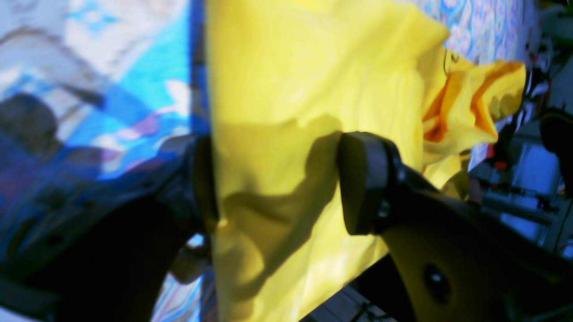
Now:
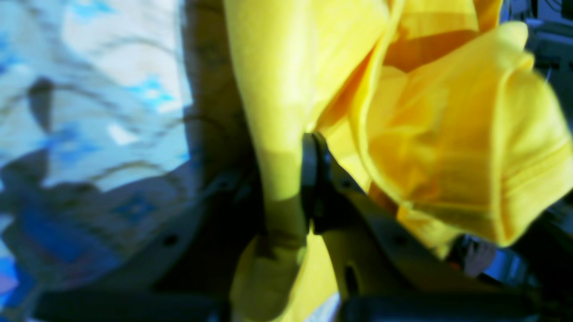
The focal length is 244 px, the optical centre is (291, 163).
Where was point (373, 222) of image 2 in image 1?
on the gripper
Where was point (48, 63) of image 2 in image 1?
out of view
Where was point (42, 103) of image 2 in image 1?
out of view
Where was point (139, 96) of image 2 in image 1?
out of view
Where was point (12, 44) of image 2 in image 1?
out of view
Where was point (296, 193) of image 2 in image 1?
moved
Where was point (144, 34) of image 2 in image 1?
out of view
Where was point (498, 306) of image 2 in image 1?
on the gripper
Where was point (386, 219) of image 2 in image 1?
on the gripper
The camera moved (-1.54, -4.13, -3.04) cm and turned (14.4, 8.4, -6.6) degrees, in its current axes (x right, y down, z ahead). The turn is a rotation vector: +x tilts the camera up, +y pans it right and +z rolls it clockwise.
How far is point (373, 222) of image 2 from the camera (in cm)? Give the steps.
Same point in image 1: it moves with the camera, so can't triangulate
Depth by eye: about 7.0 cm
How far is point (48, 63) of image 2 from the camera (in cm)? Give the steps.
Same point in image 1: out of view, so can't triangulate
Depth by eye: about 6.4 cm
